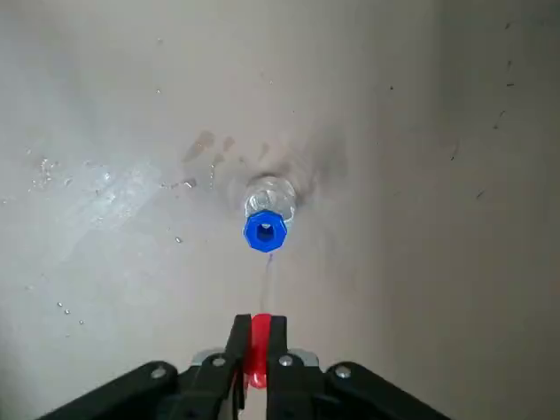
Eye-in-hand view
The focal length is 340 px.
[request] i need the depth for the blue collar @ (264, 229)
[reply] Estimated at 29.5 cm.
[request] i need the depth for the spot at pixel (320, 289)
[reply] Estimated at 42.1 cm.
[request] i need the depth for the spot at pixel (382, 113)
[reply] Estimated at 35.8 cm.
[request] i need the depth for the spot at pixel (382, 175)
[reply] Estimated at 37.7 cm.
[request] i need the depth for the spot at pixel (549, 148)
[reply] Estimated at 36.4 cm.
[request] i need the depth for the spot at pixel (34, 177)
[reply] Estimated at 38.9 cm.
